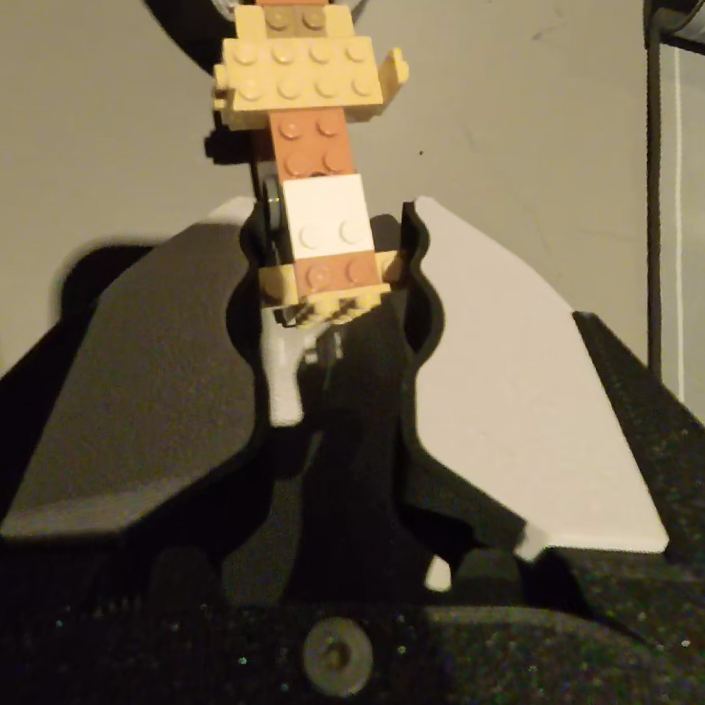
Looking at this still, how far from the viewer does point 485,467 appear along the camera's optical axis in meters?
0.074

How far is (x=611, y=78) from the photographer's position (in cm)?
18.4

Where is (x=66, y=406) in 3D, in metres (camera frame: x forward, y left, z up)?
(0.078, 0.037, -0.006)

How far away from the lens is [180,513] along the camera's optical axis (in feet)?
0.227

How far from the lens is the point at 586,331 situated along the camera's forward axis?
92 millimetres

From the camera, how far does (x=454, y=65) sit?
173mm

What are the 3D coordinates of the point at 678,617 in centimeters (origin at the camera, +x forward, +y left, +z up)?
(6.3, -3.1, -2.4)

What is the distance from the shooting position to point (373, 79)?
11.9 cm

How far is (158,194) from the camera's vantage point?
15.0 cm

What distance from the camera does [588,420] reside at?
0.080 m

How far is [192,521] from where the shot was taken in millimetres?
71
